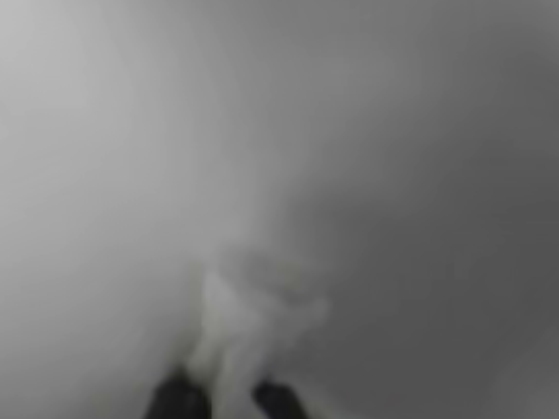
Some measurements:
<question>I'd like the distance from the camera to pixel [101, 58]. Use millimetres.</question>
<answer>101 millimetres</answer>
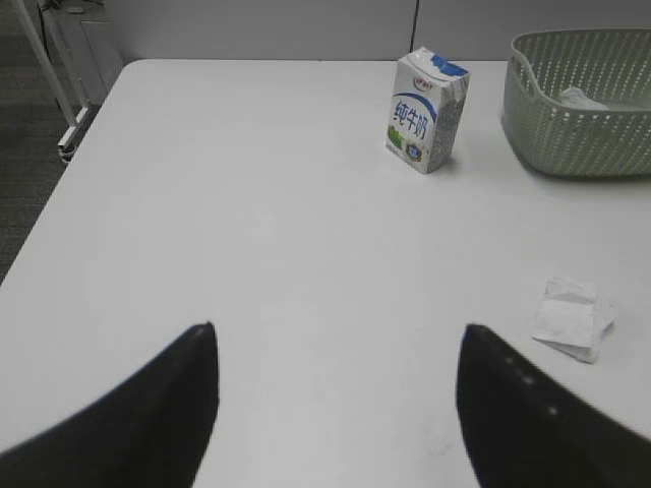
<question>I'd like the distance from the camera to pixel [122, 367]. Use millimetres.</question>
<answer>377 millimetres</answer>
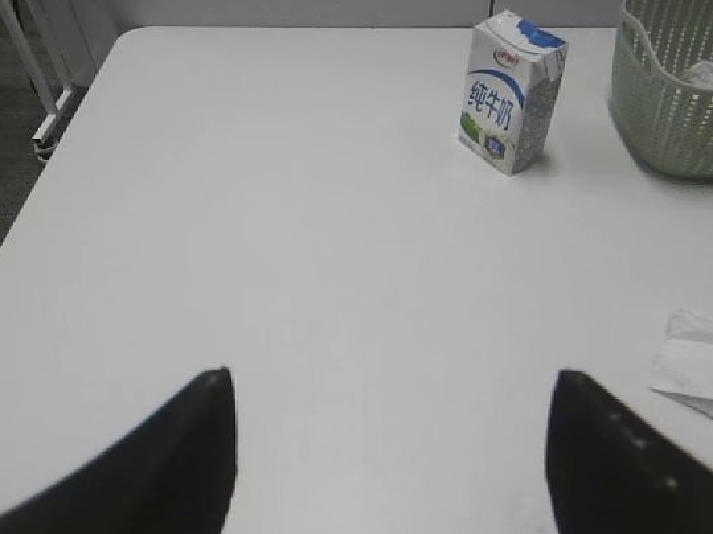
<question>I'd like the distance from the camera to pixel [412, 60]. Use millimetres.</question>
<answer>630 millimetres</answer>
